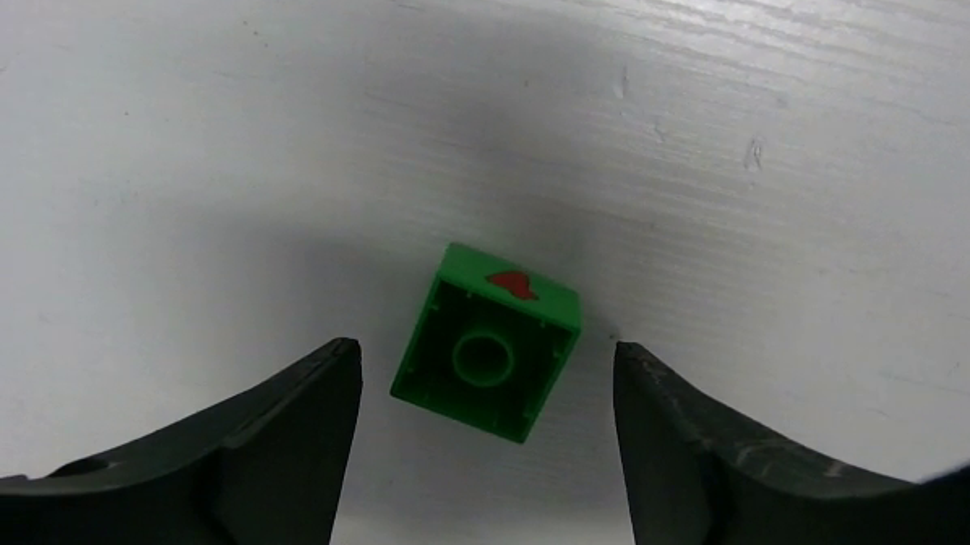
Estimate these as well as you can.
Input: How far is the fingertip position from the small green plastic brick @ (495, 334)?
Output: 1.9 cm
